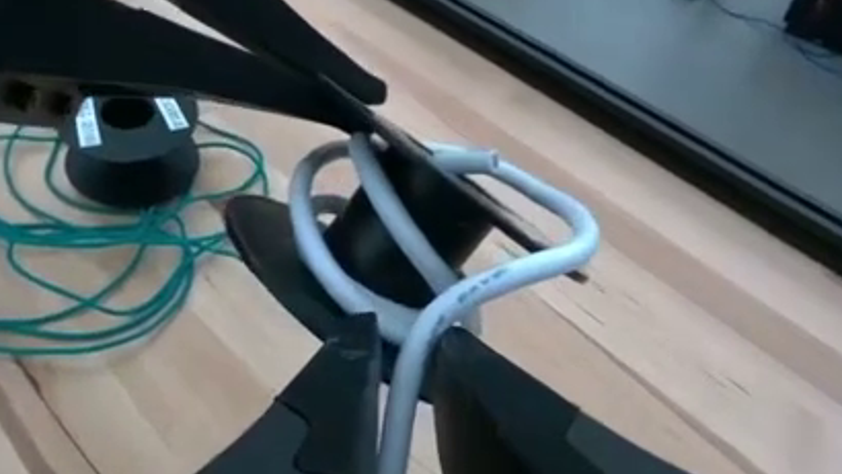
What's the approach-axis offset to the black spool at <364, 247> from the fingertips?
25 mm
